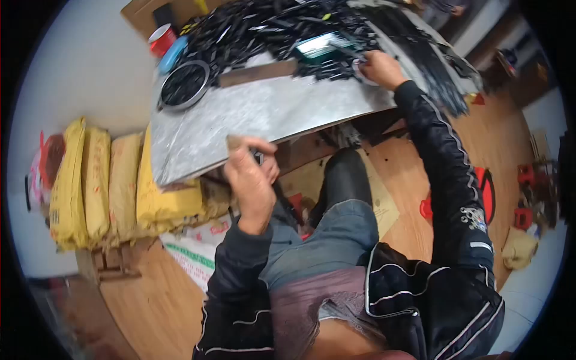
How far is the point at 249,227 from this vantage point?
24.5 centimetres

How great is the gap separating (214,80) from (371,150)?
107.1 cm

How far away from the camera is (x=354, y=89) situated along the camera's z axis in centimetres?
37.4

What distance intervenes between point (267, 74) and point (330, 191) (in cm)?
39.6

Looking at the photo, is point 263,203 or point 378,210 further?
point 378,210

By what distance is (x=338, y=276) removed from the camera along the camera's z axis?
266 mm

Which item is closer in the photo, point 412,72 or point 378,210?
point 412,72

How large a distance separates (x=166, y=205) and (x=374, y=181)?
4.091 ft

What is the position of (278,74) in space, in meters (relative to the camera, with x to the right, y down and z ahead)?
(-0.028, -0.236, 0.370)

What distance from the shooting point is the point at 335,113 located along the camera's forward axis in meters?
0.361

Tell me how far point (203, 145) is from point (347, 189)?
0.403 m

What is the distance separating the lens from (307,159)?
1140mm

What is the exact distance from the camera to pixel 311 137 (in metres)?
1.159

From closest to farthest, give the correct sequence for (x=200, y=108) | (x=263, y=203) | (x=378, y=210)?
(x=263, y=203)
(x=200, y=108)
(x=378, y=210)

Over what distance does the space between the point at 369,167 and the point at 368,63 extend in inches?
36.10

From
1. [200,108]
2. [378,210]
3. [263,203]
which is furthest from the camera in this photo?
[378,210]

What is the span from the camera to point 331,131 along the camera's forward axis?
1.201m

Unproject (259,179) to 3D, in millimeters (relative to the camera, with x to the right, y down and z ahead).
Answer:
(-39, 1, 228)

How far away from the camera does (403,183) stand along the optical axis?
123.7cm

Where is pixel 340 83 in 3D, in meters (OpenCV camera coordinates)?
(0.113, -0.220, 0.377)

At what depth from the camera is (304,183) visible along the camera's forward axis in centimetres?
113.5

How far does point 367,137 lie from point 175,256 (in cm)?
155.2
